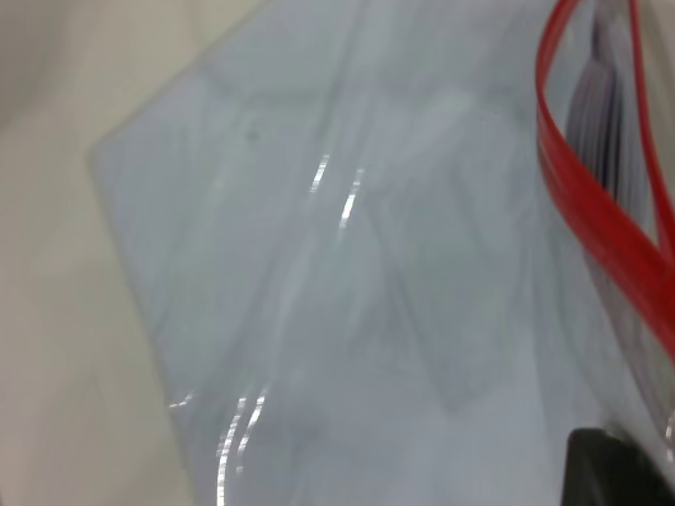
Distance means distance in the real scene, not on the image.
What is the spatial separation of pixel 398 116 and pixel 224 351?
0.373 ft

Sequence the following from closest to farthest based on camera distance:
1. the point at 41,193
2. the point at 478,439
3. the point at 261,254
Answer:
1. the point at 478,439
2. the point at 261,254
3. the point at 41,193

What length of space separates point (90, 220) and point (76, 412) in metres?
0.09

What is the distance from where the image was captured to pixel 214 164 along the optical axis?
13.05 inches

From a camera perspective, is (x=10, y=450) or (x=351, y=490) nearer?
(x=351, y=490)

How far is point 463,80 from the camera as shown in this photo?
11.01 inches

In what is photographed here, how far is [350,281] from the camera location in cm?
28.7

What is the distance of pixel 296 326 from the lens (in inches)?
11.47

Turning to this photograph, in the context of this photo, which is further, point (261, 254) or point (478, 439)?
point (261, 254)

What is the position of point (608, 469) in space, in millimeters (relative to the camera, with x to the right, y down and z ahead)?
(37, 30, 107)

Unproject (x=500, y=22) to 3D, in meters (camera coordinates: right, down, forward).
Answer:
(0.057, -0.081, 0.274)

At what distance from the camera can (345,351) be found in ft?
0.92

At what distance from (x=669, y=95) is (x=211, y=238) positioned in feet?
0.59

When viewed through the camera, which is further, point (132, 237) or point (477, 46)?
point (132, 237)

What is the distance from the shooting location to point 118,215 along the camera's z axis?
35.2 centimetres

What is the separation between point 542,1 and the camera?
0.26 m

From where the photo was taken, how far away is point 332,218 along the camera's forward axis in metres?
0.30

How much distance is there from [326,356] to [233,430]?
0.05 meters

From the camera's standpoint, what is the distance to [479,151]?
266 mm

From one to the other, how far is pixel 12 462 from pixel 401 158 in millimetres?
220

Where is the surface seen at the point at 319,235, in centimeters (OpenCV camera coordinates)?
(-0.7, -0.7, 29.7)

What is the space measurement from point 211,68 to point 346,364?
15.2 centimetres

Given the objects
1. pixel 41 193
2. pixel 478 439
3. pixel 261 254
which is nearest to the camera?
pixel 478 439
